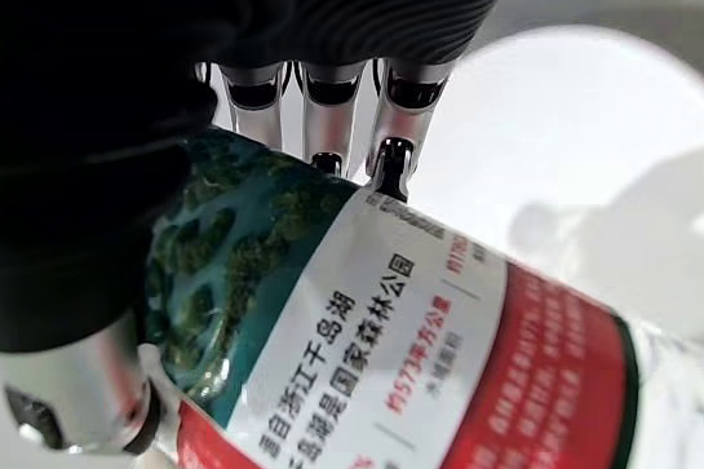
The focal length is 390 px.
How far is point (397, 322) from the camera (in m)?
0.072
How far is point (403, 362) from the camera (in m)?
0.069
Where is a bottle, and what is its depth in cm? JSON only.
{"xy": [349, 345], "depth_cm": 7.1}
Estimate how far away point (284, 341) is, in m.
0.073
